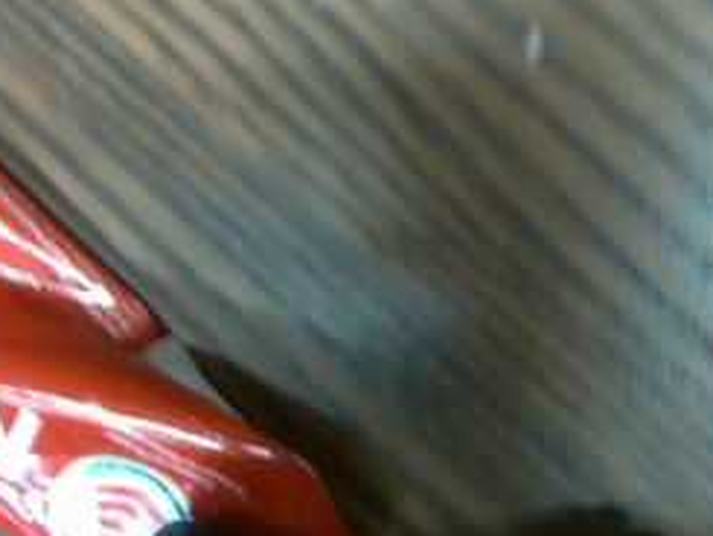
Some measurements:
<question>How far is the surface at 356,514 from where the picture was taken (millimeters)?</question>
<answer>103 mm.</answer>
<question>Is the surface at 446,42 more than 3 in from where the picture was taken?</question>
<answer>Yes.</answer>
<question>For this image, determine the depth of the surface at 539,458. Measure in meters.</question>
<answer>0.099 m.</answer>
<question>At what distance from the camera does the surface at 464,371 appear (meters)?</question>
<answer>0.100 m.</answer>
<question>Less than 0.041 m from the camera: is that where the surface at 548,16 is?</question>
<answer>No.</answer>
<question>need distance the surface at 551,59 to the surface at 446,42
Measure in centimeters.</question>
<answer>1.1 cm.</answer>
